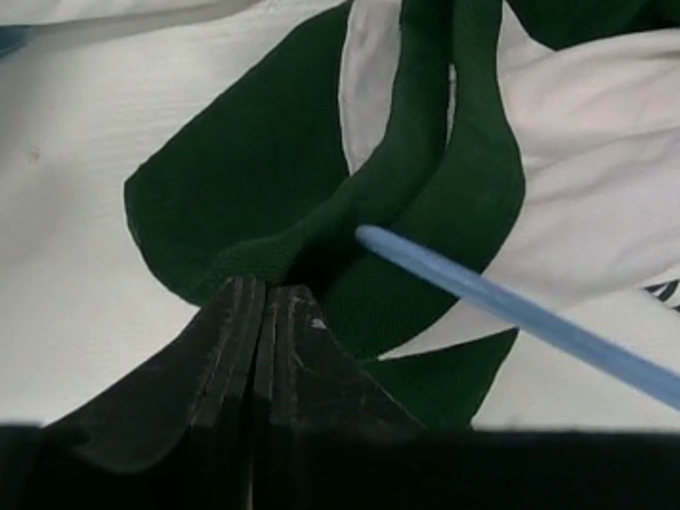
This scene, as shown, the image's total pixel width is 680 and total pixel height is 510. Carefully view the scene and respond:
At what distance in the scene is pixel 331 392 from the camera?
0.290ft

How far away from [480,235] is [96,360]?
0.230m

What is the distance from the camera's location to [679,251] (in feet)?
0.839

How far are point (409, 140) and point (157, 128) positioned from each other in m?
0.162

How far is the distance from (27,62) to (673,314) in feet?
1.042

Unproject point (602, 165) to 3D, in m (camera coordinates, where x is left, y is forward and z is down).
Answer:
(-0.086, 0.250, -0.030)

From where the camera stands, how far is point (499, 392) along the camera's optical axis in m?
0.363

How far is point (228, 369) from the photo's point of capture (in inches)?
3.73

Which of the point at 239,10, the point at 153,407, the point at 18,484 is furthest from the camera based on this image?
the point at 239,10

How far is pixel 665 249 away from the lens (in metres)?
0.254

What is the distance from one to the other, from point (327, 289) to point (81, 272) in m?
0.201

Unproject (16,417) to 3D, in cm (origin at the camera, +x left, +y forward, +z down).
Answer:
(15.8, 35.8, 7.9)

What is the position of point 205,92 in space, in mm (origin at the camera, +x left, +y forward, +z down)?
(60, 328, -73)

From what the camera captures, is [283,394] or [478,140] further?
[478,140]

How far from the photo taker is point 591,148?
0.835ft

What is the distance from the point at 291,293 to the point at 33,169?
24.6cm

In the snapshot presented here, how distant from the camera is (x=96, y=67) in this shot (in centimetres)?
32.4

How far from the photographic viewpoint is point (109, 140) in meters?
0.331

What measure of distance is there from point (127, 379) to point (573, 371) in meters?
0.305

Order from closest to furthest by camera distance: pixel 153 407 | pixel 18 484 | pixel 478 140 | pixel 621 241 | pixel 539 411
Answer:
1. pixel 18 484
2. pixel 153 407
3. pixel 478 140
4. pixel 621 241
5. pixel 539 411

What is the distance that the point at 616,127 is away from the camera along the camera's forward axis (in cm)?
25.9

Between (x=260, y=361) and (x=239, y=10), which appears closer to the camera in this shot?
(x=260, y=361)

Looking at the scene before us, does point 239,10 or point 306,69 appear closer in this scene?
point 306,69
